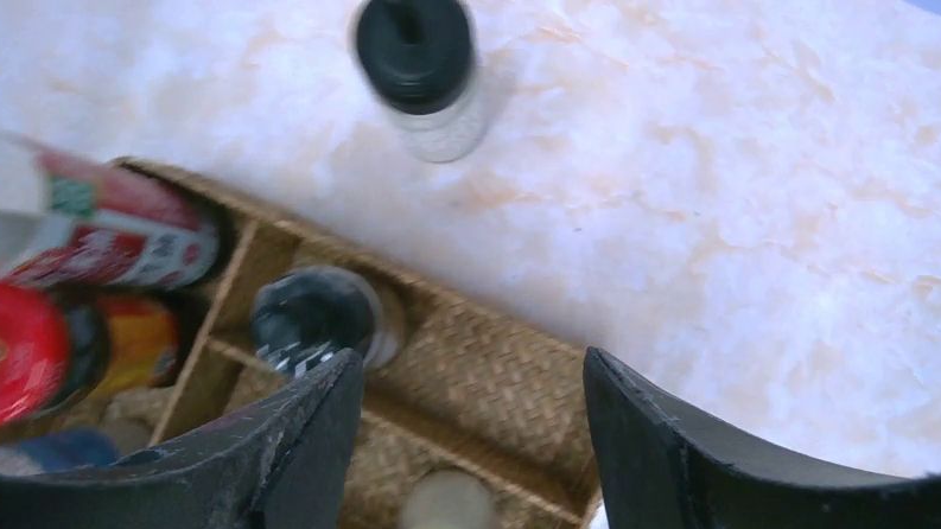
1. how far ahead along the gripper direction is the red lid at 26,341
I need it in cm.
4.7 cm.
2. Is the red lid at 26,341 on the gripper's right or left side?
Left.
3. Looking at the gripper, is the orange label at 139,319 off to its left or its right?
Left.
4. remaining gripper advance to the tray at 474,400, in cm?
8.8 cm.
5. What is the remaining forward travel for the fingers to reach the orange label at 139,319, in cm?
9.2 cm.
